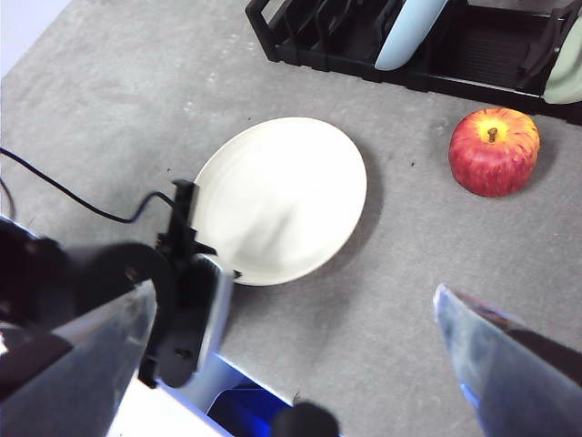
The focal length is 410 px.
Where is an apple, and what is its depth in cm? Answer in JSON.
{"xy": [494, 147], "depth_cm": 33.0}
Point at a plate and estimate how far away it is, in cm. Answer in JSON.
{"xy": [282, 195], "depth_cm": 45.2}
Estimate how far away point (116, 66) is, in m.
0.659
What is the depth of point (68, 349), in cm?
8.7
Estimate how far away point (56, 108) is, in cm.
65.8
